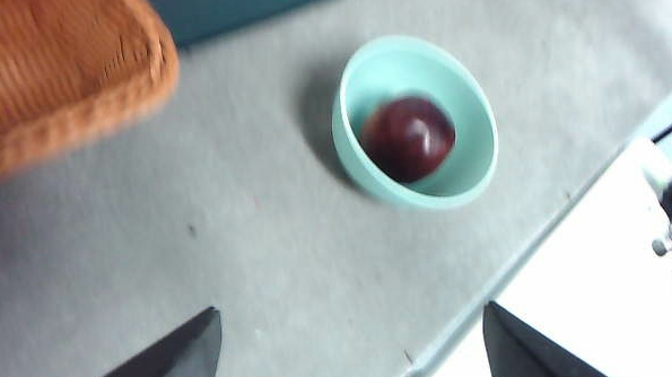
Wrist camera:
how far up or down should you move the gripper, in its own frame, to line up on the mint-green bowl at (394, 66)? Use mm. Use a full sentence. The gripper's vertical error to the mint-green bowl at (394, 66), expressed in its own frame, is 29 mm up.
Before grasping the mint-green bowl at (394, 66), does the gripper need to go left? no
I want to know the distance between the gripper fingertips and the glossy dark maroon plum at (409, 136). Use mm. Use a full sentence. The separation between the fingertips and the glossy dark maroon plum at (409, 136) measures 225 mm.
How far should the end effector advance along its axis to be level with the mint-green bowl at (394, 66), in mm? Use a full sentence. For the fingertips to be even with the mint-green bowl at (394, 66), the arm must advance 276 mm.
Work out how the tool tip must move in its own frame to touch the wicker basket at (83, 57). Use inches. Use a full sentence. The fingertips will meet the wicker basket at (83, 57) after a gripper-frame move of 6.0 in left, 1.7 in up and 7.6 in forward.
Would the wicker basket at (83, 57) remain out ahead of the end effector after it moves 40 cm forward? no
